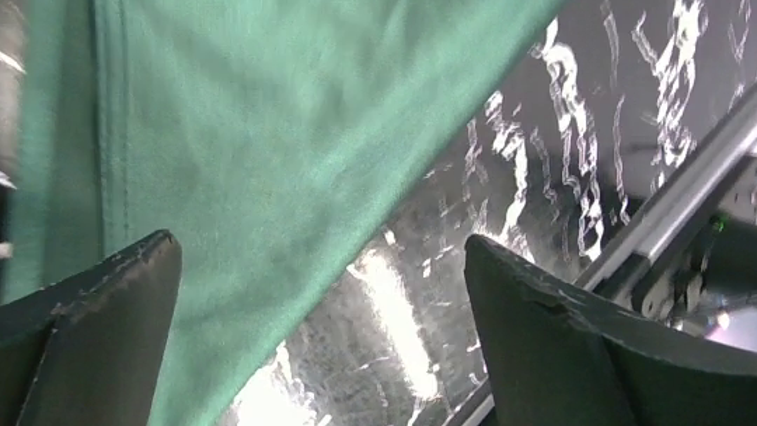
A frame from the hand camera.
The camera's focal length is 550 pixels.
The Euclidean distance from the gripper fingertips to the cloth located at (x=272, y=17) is 77 millimetres.
